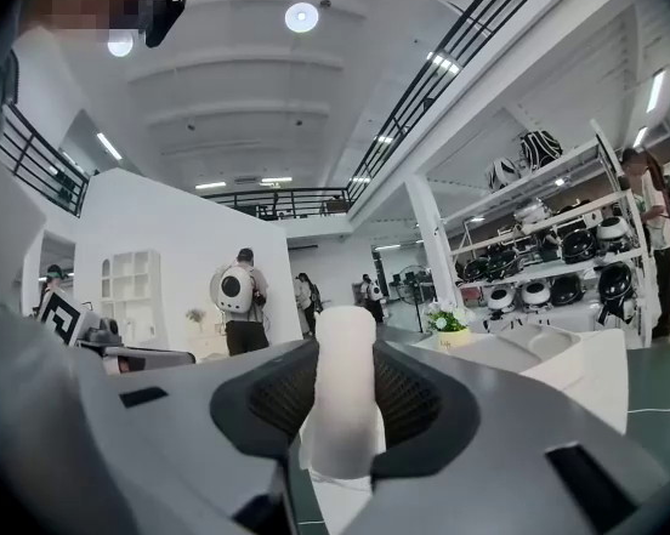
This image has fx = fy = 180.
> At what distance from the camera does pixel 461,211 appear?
That's 1744 mm.
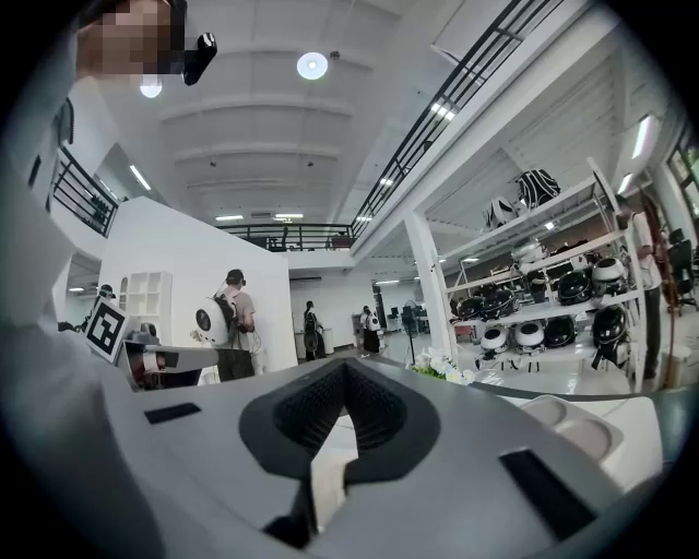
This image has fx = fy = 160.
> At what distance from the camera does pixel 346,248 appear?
That's 4859 mm.
